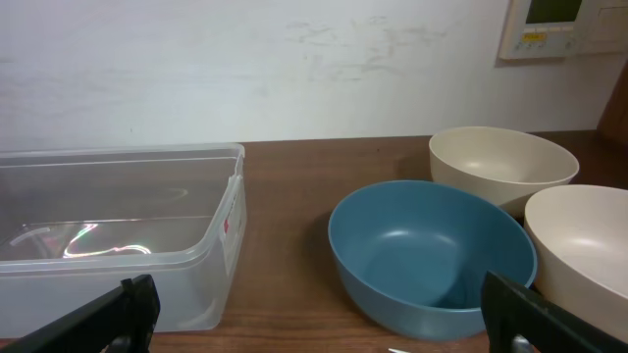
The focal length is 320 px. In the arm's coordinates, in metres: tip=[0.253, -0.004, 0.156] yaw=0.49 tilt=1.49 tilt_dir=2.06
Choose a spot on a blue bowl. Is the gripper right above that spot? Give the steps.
Blue bowl: pixel (422, 236)
Going straight down, the gripper lands: below the picture
Error right in the picture ≈ 0.116 m
Error up in the picture ≈ 0.207 m
Picture right, in the arm's axes = (cos(yaw), sin(yaw)) = (cos(0.49), sin(0.49)) = (0.882, 0.471)
Picture up, in the arm's axes = (-sin(yaw), cos(yaw)) = (-0.471, 0.882)
Move = error right × picture right + error up × picture up = 0.116 × (0.882, 0.471) + 0.207 × (-0.471, 0.882) = (0.005, 0.237) m
Goal = tip + move = (0.253, -0.004) + (0.005, 0.237) = (0.258, 0.233) m
Distance to move = √(0.005² + 0.237²) = 0.237 m
Lined up (within 0.02 m)? 0.237 ≥ 0.02, so no
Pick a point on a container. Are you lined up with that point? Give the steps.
Container: pixel (116, 215)
Going straight down, the gripper lands: below the picture
Error right in the picture ≈ -0.263 m
Error up in the picture ≈ 0.268 m
Picture right, in the arm's axes = (cos(yaw), sin(yaw)) = (cos(0.49), sin(0.49)) = (0.882, 0.471)
Picture up, in the arm's axes = (-sin(yaw), cos(yaw)) = (-0.471, 0.882)
Move = error right × picture right + error up × picture up = -0.263 × (0.882, 0.471) + 0.268 × (-0.471, 0.882) = (-0.358, 0.113) m
Goal = tip + move = (0.253, -0.004) + (-0.358, 0.113) = (-0.105, 0.109) m
Distance to move = √((-0.358)² + 0.113²) = 0.375 m
Lined up (within 0.02 m)? 0.375 ≥ 0.02, so no
